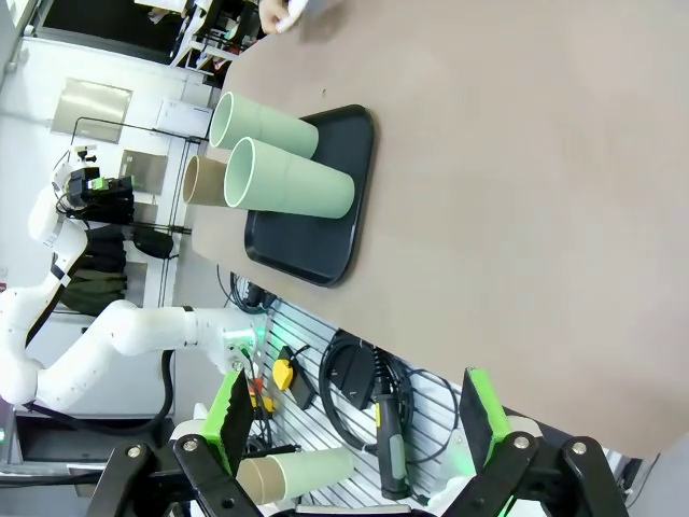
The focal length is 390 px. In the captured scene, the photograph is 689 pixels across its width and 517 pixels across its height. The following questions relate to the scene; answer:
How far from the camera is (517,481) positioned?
0.263 feet

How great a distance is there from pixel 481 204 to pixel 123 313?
2.668 feet

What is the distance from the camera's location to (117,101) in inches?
136.26

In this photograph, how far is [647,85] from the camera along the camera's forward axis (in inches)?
9.33

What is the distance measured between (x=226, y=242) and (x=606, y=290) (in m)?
0.789

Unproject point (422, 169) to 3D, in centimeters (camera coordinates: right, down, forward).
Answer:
(8.9, -11.5, 43.9)

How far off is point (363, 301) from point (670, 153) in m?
0.387

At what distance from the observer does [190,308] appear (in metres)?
0.956

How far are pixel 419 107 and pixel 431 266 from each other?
198 millimetres

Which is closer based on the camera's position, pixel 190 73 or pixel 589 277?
pixel 589 277

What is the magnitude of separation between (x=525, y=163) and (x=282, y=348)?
702mm

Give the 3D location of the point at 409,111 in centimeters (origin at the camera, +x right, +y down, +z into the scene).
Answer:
(8.0, -19.8, 46.1)

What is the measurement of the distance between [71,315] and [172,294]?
4.132ft

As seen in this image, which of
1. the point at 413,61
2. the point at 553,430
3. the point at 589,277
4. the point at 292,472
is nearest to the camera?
the point at 589,277

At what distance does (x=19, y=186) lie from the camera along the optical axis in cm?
305.7

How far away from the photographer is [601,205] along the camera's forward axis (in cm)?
27.8

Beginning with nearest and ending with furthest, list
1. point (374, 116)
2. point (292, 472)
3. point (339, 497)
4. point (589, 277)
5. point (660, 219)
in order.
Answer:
point (660, 219) < point (589, 277) < point (374, 116) < point (292, 472) < point (339, 497)

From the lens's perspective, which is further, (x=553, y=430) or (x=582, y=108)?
(x=553, y=430)

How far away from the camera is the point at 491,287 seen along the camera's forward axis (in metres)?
0.360

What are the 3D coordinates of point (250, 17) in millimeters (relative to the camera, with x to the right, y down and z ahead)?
(-785, -2057, 2681)

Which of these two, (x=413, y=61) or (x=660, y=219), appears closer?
(x=660, y=219)

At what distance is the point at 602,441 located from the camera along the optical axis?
0.834 ft

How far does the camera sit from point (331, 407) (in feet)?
2.449
